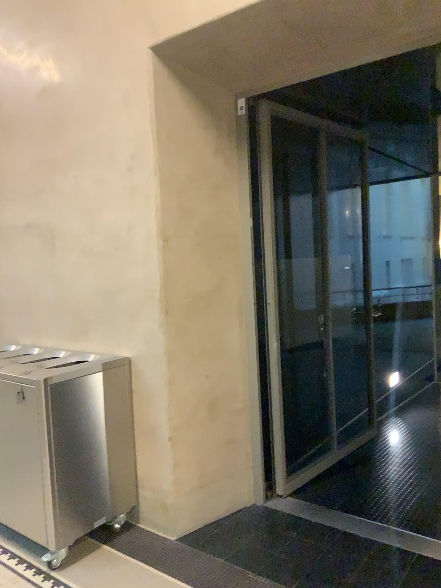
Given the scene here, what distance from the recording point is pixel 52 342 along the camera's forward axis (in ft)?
10.8

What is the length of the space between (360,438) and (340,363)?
69 cm

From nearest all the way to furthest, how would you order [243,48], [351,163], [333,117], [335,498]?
1. [243,48]
2. [335,498]
3. [333,117]
4. [351,163]

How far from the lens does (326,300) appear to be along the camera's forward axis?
11.7ft

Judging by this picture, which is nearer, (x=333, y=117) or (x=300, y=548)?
(x=300, y=548)

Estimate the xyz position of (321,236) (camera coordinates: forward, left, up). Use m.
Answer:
(3.47, -0.73, 0.36)

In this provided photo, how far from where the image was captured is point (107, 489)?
284 centimetres

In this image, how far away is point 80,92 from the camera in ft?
9.64

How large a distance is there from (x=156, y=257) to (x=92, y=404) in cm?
87

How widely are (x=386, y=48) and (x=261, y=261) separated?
4.39 feet

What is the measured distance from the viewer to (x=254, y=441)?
3051 mm

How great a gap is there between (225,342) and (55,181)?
1.51 meters

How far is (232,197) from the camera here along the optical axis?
9.74 feet

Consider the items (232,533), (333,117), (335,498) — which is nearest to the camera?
(232,533)

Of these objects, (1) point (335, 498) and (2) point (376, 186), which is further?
(2) point (376, 186)

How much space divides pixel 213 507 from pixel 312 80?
2.69m

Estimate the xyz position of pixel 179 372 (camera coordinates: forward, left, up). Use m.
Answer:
(2.76, 0.23, -0.48)

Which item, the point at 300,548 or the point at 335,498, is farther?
the point at 335,498

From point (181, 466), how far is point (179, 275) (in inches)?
42.6

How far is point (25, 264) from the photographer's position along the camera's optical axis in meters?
3.43

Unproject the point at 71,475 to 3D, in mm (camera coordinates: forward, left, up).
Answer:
(2523, 767, -972)

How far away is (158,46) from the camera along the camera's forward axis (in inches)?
100

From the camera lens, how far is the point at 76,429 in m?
2.55
